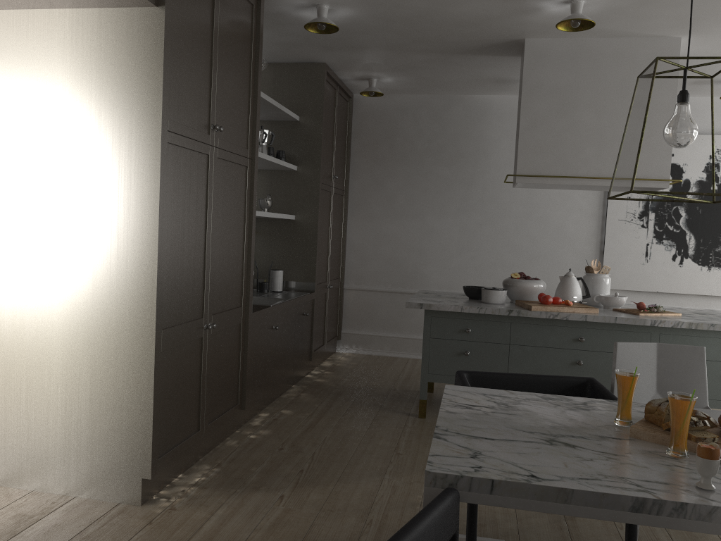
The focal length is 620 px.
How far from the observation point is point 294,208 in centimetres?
477

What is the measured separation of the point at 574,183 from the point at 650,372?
165cm

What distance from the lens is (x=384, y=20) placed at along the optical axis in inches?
144

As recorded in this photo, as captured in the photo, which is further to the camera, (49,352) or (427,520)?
(49,352)

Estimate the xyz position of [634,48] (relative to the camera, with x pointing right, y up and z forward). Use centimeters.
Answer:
(165, 133, 376)

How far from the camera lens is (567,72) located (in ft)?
12.6

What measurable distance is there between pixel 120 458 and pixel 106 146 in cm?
123

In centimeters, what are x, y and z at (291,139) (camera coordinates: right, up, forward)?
(-53, 100, 474)

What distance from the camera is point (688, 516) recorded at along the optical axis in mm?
1350

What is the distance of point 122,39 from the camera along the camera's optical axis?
2385mm

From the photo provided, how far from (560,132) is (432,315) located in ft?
4.55

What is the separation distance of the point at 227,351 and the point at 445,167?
3.06 metres

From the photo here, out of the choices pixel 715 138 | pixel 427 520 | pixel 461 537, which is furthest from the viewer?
pixel 715 138

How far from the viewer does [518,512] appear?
2.59m

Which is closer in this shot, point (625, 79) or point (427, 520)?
point (427, 520)

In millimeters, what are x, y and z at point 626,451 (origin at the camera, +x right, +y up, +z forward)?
(709, -481, 1664)

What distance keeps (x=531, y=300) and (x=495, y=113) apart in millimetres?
2191

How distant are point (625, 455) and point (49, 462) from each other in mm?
2180

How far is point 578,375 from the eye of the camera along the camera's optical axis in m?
3.66

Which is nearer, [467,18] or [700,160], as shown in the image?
[467,18]

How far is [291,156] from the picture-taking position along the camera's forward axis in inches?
187

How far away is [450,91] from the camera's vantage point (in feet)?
17.8

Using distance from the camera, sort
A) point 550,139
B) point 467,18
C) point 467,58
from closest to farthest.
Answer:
point 467,18 → point 550,139 → point 467,58
